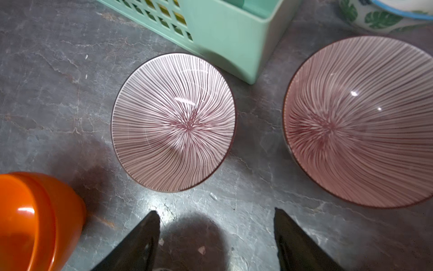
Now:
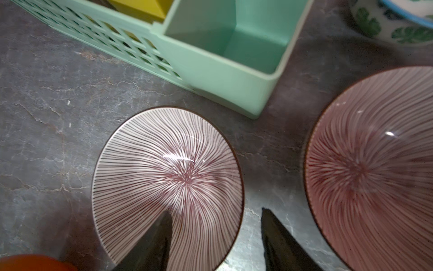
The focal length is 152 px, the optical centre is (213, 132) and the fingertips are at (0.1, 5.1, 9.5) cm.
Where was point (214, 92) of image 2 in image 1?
[219, 52]
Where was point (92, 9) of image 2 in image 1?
out of view
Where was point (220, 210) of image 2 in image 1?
[215, 149]
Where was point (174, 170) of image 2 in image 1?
[178, 119]
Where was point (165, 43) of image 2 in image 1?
out of view
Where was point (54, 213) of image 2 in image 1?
[65, 151]
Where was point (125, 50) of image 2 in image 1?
[146, 10]
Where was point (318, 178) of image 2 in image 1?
[296, 129]
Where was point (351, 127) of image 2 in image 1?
[326, 91]
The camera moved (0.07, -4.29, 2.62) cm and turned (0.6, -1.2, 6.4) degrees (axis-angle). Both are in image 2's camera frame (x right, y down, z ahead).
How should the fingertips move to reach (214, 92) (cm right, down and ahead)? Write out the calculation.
In image 1: (219, 52)
Lens distortion: small, but non-square pixels can throw off triangulation
Depth ≈ 12.8 cm
Right of the camera ≈ 0.1 cm
Down from the camera ≈ -3.2 cm
From the fingertips = (right, down, depth) − fingertips = (0.1, -3.2, 12.8) − (0.1, 5.1, 9.5) = (0.0, -8.3, 3.3) cm
Between the fingers? no
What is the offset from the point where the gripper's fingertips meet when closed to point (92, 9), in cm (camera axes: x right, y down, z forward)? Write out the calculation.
In image 1: out of view, so can't triangulate
Depth ≈ 9.9 cm
Right of the camera ≈ -7.9 cm
Down from the camera ≈ -7.5 cm
From the fingertips = (right, down, depth) − fingertips = (-7.9, -7.5, 9.9) − (0.1, 5.1, 9.5) = (-8.0, -12.6, 0.4) cm
Between the fingers? no
